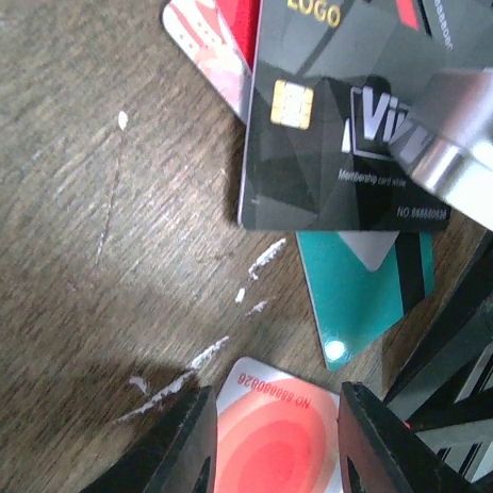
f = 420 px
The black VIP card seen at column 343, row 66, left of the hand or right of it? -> Right.
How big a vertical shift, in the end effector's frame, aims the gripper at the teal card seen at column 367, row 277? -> 1.5 cm up.
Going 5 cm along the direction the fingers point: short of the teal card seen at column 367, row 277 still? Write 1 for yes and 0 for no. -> 0
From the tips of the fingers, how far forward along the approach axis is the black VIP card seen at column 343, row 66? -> Around 3.9 cm.
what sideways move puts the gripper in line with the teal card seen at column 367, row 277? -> 2.7 cm to the right.
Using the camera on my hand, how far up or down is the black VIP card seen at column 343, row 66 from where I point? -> 7.2 cm up.
